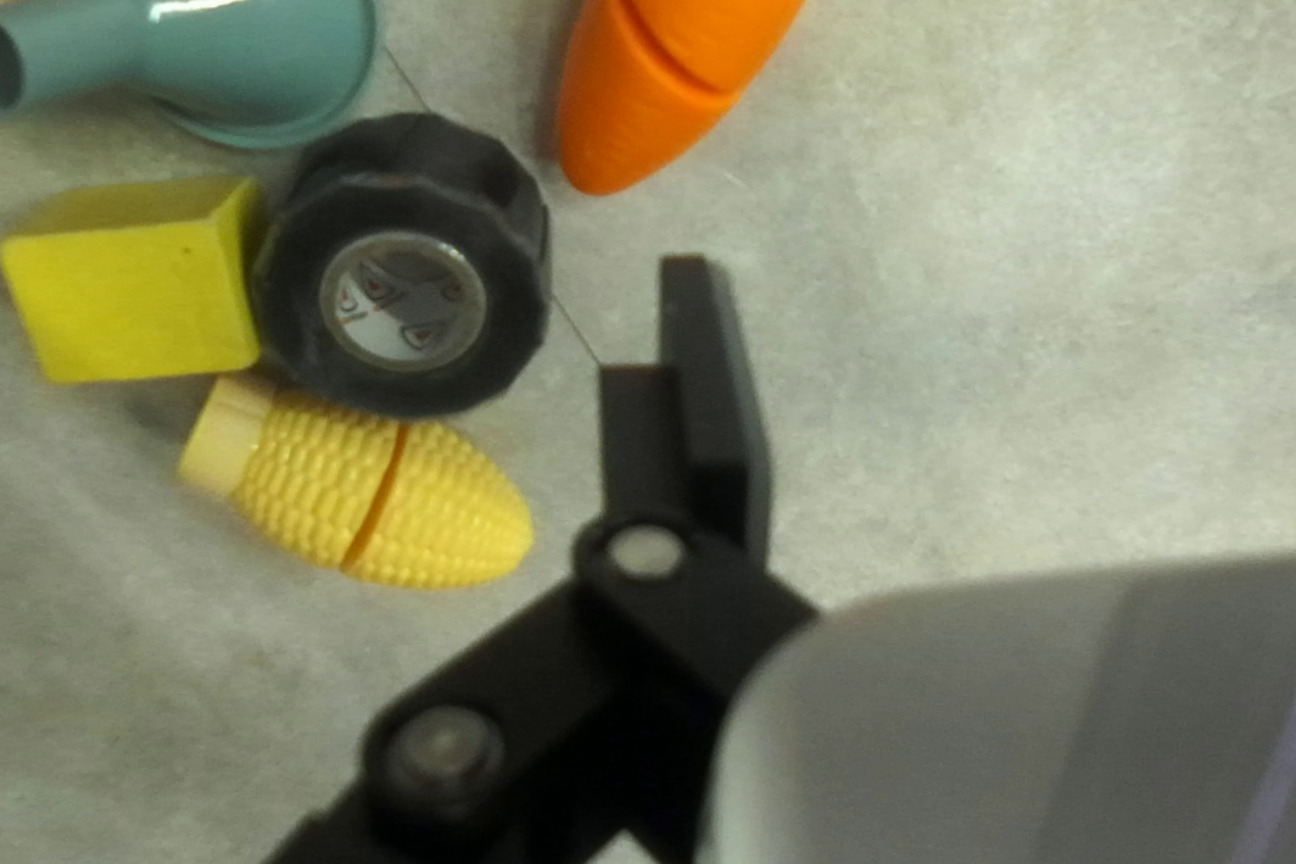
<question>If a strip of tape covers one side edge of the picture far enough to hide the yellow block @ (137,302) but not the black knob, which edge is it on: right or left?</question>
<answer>Left.</answer>
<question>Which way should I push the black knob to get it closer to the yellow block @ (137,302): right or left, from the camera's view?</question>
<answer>Left.</answer>
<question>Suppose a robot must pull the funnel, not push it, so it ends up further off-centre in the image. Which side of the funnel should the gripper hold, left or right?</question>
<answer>Left.</answer>
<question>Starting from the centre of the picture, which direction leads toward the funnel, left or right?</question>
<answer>Left.</answer>
